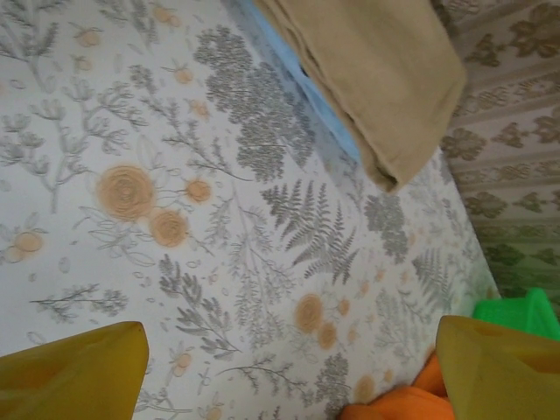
> Estimate the camera's range to the orange fabric at x=421, y=402. Use centimeters.
~42.1 cm
> Estimate the camera's range to the tan cloth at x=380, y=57. Use centimeters.
~31.3 cm
> How far to the side of the end effector does the tan cloth lie (centimeters)?
Right 8.7 cm
> Give the two-axis move, ignoring depth, that centers the gripper on the orange fabric at x=421, y=402. Use centimeters.
Right 17.0 cm, down 32.7 cm
